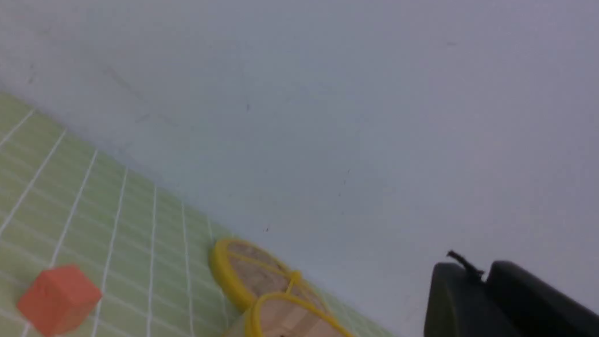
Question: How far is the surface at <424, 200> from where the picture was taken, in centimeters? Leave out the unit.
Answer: 86.7

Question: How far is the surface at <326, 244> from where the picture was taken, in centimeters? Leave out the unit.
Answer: 86.9

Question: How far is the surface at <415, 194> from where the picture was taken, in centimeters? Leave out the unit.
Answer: 86.0

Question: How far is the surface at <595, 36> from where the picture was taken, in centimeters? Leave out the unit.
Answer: 81.1

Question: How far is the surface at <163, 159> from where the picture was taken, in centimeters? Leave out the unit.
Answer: 76.1

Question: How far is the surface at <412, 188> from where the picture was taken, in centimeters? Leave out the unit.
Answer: 85.5

